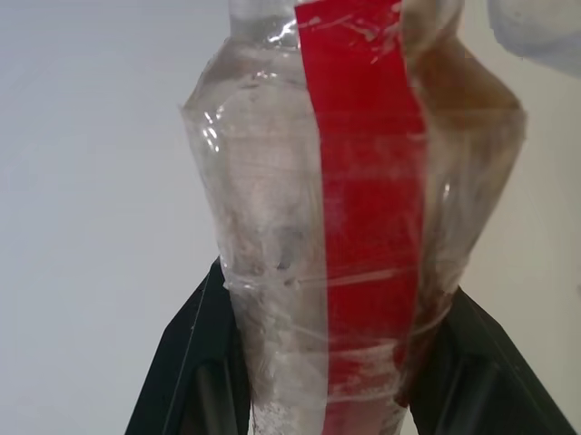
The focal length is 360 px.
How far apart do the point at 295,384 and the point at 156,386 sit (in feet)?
0.084

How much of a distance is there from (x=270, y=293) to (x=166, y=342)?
0.021 meters

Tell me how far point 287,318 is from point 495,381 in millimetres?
38

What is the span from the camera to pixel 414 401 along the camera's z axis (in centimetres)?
7.2

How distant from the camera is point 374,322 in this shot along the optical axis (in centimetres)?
6.3

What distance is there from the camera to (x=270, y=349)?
0.224ft

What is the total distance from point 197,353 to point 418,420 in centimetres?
4.6

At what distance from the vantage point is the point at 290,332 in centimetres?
6.6

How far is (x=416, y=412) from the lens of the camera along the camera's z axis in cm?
7.2

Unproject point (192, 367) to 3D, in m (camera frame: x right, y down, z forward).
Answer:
(-0.016, 0.025, 0.061)

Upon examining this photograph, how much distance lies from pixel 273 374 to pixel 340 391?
0.013m

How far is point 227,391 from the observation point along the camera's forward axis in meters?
0.064

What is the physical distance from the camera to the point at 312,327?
64mm

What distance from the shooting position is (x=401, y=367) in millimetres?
67

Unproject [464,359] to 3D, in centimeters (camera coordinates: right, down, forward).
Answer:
(3.1, 2.4, 6.3)

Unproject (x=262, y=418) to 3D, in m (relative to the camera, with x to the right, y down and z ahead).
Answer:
(-0.006, 0.041, 0.074)

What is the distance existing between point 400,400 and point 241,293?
0.038 m

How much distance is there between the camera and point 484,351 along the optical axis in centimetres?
6.4
